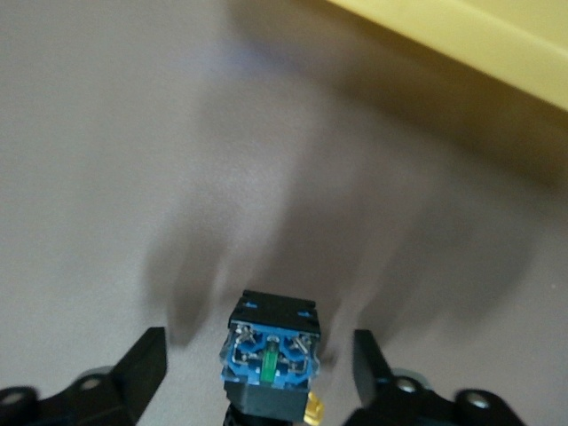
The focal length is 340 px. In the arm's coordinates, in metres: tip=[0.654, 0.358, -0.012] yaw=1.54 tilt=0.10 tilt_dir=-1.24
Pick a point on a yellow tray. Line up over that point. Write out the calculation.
Yellow tray: at (513, 40)
Spot straight below the gripper: (263, 339)
Gap right in the image ≈ 0.083 m
Gap up in the image ≈ 0.119 m
Image right, in the arm's axes = (cos(yaw), sin(yaw)) = (cos(1.54), sin(1.54)) = (0.031, 1.000)
Image up, in the arm's axes = (-sin(yaw), cos(yaw)) = (-1.000, 0.031)
Move = gap right × image right + gap up × image up = 0.083 × (0.031, 1.000) + 0.119 × (-1.000, 0.031) = (-0.116, 0.087) m
New position = tip + move = (0.654, 0.358) + (-0.116, 0.087) = (0.538, 0.445) m
Distance to move = √((-0.116)² + 0.087²) = 0.145 m
Already lined up (within 0.02 m)? 0.145 ≥ 0.02, so no
